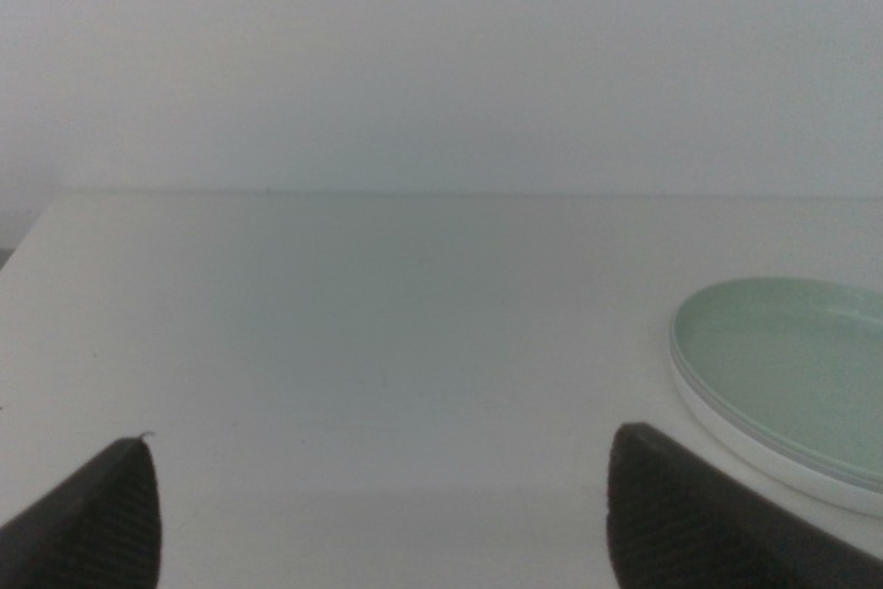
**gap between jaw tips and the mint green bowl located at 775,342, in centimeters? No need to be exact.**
40 centimeters

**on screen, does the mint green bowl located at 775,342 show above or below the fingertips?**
above

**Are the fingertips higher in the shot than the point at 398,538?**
yes

